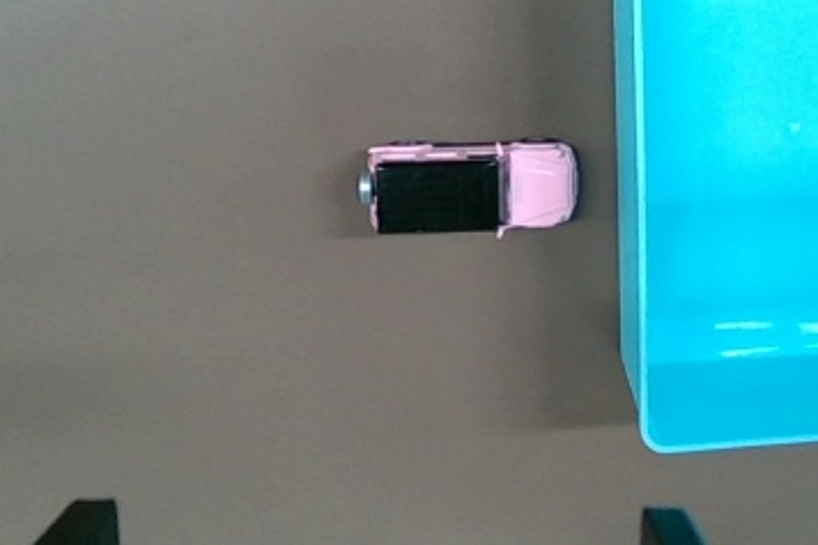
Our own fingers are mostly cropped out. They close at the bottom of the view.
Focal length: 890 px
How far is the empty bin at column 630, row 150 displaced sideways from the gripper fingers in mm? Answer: right: 114 mm
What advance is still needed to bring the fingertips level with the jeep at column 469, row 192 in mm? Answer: 358 mm
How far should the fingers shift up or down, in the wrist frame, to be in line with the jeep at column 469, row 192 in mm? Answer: up: 23 mm
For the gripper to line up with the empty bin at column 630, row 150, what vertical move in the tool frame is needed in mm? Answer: up: 48 mm
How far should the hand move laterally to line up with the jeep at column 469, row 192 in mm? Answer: right: 27 mm
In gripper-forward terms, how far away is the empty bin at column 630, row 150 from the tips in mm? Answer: 330 mm
